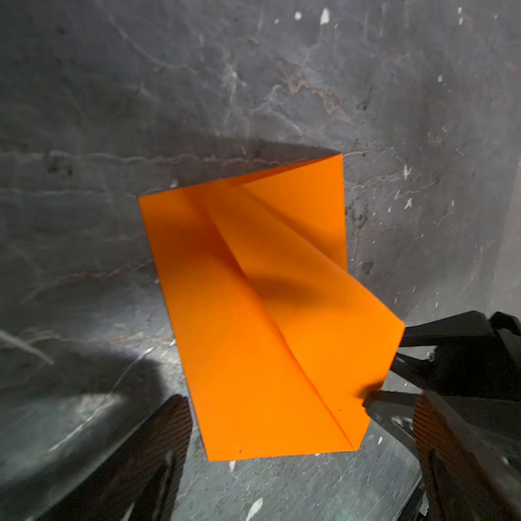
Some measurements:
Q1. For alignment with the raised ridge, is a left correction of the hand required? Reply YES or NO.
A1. YES.

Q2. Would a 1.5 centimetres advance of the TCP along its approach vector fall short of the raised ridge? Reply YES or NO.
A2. YES.

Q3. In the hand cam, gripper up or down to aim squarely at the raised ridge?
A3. up

